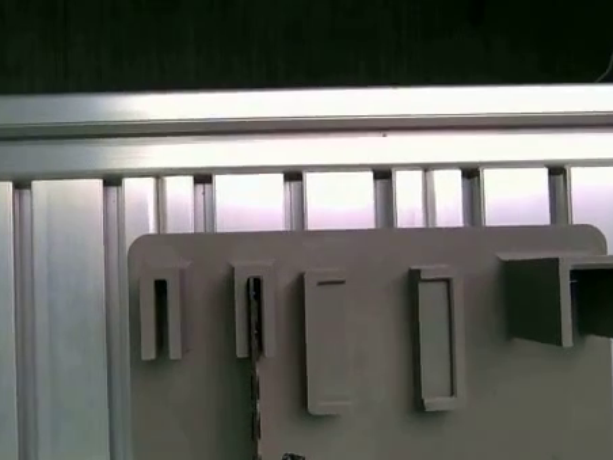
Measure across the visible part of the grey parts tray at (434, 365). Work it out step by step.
True span ≈ 20.7 cm
Edges: (132, 408), (612, 402)
Apparent span = √((612 - 132)² + (408 - 402)²) = 480 px
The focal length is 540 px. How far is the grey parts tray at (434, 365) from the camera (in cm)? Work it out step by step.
Depth = focal length · true span / apparent span = 540 · 20.7 / 480 = 23.3 cm
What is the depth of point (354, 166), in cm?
23.7
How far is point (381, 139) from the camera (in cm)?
23.8
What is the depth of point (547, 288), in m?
0.201
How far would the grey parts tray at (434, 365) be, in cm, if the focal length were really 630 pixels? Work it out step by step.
Depth = focal length · true span / apparent span = 630 · 20.7 / 480 = 27.2 cm
